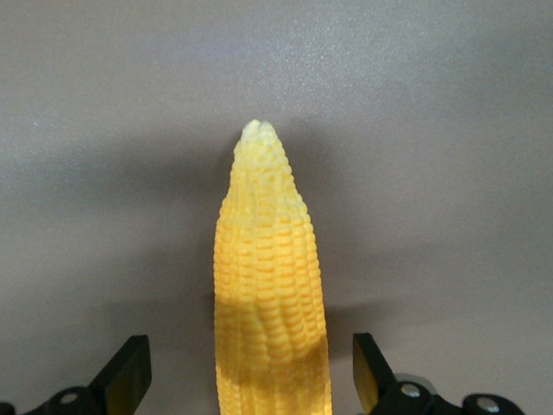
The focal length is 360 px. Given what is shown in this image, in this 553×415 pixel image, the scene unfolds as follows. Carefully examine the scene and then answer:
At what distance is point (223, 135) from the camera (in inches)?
5.89

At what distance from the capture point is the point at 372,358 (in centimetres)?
12.6

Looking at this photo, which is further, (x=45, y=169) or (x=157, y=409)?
(x=157, y=409)

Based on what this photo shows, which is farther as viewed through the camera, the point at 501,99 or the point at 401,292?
the point at 401,292

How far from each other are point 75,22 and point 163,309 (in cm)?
12.7

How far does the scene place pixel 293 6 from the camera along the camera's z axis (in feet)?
0.452

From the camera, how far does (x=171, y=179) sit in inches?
6.06

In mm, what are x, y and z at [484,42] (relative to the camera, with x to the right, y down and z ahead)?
(83, -66, 142)

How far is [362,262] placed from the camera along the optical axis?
165 mm

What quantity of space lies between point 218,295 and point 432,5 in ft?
0.459

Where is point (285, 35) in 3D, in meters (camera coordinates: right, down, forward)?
(0.003, -0.068, 0.140)

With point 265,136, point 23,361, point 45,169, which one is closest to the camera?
point 265,136

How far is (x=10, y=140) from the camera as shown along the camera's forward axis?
0.149 m

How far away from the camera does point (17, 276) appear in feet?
0.539

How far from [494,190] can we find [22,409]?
0.255 m

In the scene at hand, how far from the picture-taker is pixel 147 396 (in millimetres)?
182

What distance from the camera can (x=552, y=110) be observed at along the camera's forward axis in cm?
14.9

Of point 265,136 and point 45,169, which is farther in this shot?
point 45,169

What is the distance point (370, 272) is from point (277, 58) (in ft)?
0.335

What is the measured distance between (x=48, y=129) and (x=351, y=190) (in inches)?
5.15

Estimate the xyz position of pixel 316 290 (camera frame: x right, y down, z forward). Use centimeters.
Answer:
(1.6, 3.2, 13.8)

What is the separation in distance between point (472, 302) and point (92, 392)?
0.164 meters

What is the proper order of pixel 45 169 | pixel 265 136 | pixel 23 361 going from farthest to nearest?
pixel 23 361 → pixel 45 169 → pixel 265 136
